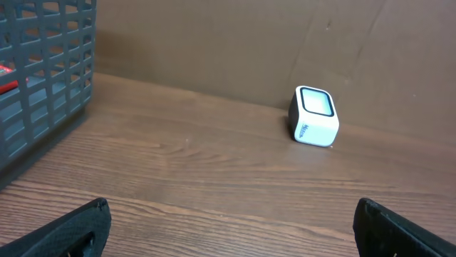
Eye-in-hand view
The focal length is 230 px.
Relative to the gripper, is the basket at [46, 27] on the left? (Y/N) Y
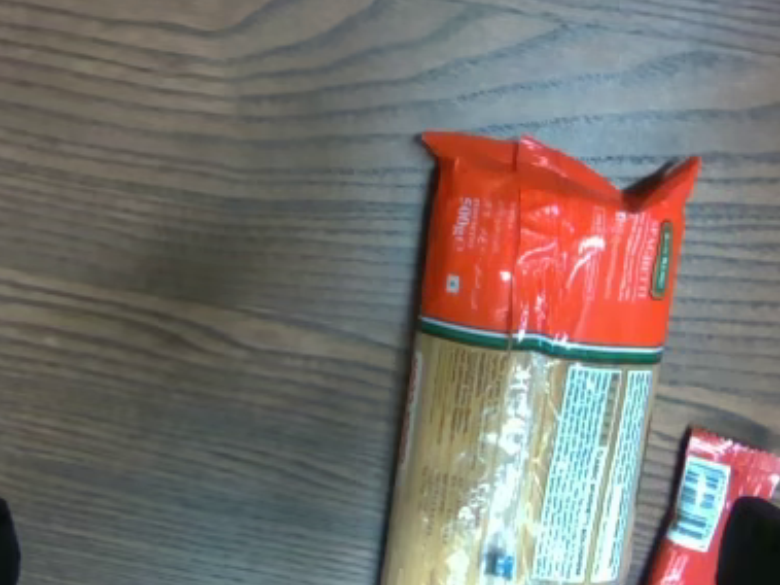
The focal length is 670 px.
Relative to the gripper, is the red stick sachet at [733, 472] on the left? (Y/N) N
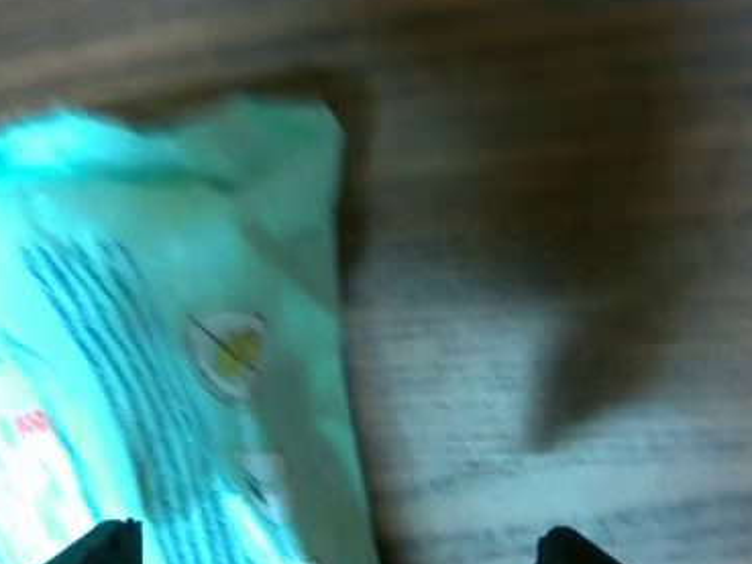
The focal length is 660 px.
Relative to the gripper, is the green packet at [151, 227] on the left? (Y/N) Y
